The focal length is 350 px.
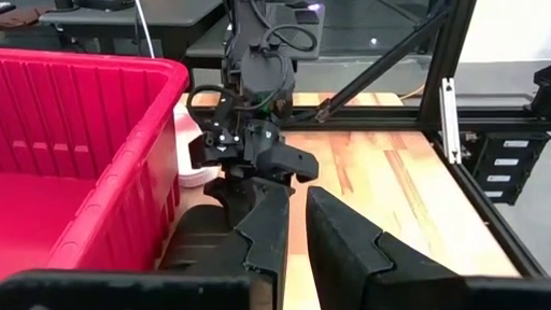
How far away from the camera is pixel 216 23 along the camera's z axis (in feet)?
3.53

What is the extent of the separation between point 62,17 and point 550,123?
120.7cm

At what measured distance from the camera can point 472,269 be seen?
17.30 inches

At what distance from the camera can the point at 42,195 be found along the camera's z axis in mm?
506

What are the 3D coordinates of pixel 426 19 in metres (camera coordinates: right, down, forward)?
(0.253, -0.227, 0.586)

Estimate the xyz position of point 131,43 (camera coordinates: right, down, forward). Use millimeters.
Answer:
(-414, -321, 971)

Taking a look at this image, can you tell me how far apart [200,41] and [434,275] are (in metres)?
1.00

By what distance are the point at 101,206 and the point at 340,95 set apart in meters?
0.52

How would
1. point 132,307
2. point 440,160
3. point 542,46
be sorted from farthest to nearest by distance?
point 542,46 > point 440,160 > point 132,307

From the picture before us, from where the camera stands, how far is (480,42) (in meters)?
2.93

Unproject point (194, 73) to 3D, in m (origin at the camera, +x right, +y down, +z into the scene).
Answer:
(-0.237, -0.237, 0.997)

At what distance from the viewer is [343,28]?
3.57m

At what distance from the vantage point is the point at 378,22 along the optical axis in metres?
3.53

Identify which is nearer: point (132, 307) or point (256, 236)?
point (132, 307)

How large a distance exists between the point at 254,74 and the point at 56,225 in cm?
33.8

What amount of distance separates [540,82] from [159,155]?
2.356 ft

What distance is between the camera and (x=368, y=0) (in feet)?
11.44

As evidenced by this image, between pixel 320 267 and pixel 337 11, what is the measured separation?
3801 millimetres

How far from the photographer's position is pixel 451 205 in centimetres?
53.3

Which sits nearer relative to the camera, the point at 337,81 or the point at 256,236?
the point at 256,236

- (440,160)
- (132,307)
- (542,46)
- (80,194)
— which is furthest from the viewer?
(542,46)

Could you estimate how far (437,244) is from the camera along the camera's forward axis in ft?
1.54

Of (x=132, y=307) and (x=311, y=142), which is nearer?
(x=132, y=307)
